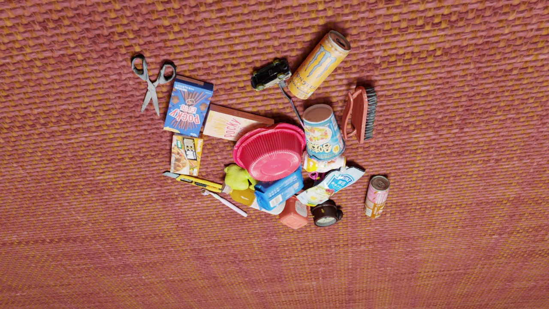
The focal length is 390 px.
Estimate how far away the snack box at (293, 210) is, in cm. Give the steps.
Edge pixels: (294, 195), (294, 229)
Actual size ~ 10.2 cm
Size in the image = 229 - 195 = 34 px
Depth = focal length * actual size / size in the image = 390 * 10.2 / 34 = 117.0 cm
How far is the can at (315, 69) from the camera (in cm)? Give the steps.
Edge pixels: (343, 35), (294, 95)
Actual size ~ 15.8 cm
Size in the image = sqrt((343 - 294)**2 + (95 - 35)**2) = 77 px
Depth = focal length * actual size / size in the image = 390 * 15.8 / 77 = 80.0 cm
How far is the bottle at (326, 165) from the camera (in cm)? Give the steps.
Edge pixels: (302, 161), (345, 165)
Actual size ~ 11.2 cm
Size in the image = sqrt((345 - 302)**2 + (165 - 161)**2) = 43 px
Depth = focal length * actual size / size in the image = 390 * 11.2 / 43 = 101.6 cm
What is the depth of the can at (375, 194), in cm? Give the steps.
Edge pixels: (381, 175), (371, 217)
Actual size ~ 12.8 cm
Size in the image = sqrt((381 - 371)**2 + (217 - 175)**2) = 43 px
Depth = focal length * actual size / size in the image = 390 * 12.8 / 43 = 116.1 cm
